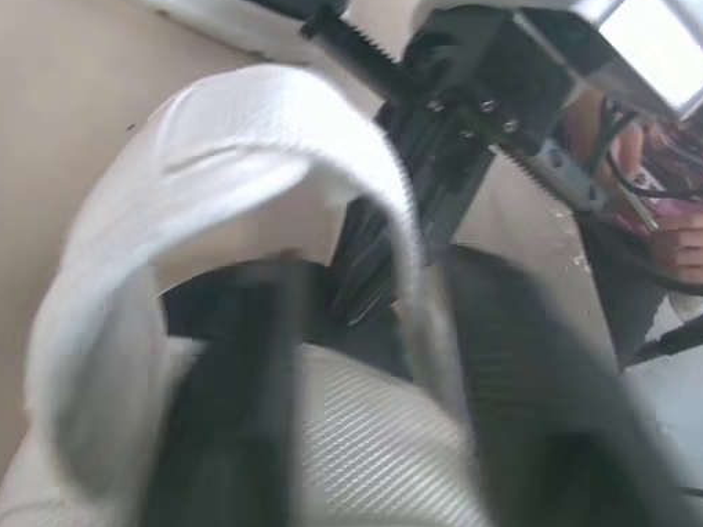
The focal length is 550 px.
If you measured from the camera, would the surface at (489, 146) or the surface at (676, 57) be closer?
the surface at (676, 57)
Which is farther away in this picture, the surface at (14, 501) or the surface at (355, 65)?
the surface at (355, 65)
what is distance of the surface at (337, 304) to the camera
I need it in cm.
15.7 centimeters
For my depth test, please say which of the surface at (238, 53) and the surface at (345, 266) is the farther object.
the surface at (238, 53)
